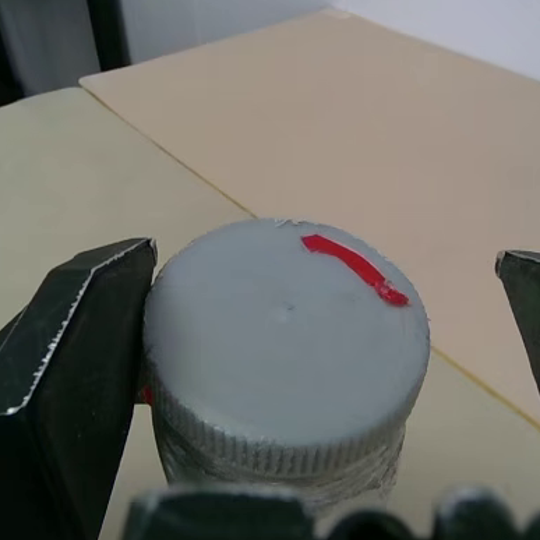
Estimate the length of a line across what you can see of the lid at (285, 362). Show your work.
Actual size ≈ 4.1 cm
Opposite edges: (144, 332), (419, 391)
Size in pixels = √((419 - 144)² + (391 - 332)²) = 281 px
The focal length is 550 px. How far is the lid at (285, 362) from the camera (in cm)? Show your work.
Depth = focal length · actual size / size in pixels = 550 · 4.1 / 281 = 8.0 cm
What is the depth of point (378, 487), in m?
0.084
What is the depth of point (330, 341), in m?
0.080
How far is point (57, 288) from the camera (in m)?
0.069
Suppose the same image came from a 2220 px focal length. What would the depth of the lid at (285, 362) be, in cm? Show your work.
Depth = focal length · actual size / size in pixels = 2220 · 4.1 / 281 = 32.4 cm
